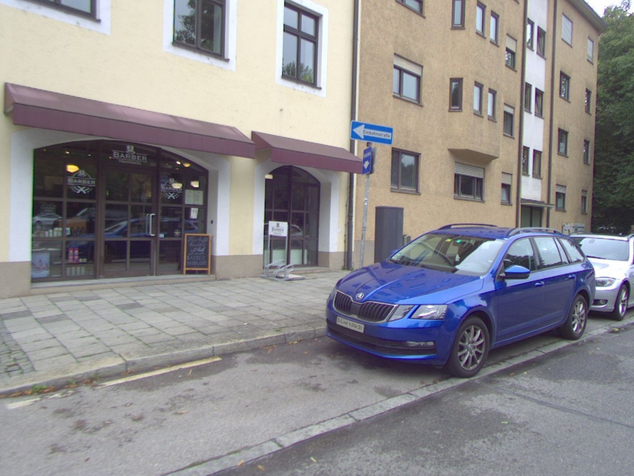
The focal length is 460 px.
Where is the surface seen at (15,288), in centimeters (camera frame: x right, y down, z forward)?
(-484, 78, 728)

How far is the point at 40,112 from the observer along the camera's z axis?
6703 mm

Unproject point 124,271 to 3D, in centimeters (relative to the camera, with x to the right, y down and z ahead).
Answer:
(-374, 63, 881)

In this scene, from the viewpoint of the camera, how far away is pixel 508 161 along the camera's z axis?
752 inches

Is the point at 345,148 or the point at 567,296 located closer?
the point at 567,296

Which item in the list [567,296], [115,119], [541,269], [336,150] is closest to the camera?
[541,269]

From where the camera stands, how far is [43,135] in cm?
746

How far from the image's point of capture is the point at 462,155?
16.5 meters

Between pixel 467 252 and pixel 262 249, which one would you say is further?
pixel 262 249

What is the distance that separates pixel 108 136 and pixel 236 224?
341 cm

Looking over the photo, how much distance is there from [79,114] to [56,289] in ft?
9.34

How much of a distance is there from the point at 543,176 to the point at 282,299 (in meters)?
18.6

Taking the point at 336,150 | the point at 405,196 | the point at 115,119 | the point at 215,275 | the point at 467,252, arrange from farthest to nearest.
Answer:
the point at 405,196, the point at 336,150, the point at 215,275, the point at 115,119, the point at 467,252

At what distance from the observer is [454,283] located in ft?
15.3

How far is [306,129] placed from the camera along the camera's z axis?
448 inches

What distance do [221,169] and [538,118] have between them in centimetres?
1739

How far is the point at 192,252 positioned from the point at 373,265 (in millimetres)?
5121

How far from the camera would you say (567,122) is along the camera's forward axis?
23452 millimetres

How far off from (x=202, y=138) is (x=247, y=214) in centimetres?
225

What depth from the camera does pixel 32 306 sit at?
21.8 feet

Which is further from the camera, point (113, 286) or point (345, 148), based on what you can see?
point (345, 148)

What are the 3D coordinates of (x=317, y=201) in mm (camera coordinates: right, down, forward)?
(-9, -973, 12493)

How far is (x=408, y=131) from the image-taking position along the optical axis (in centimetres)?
1424
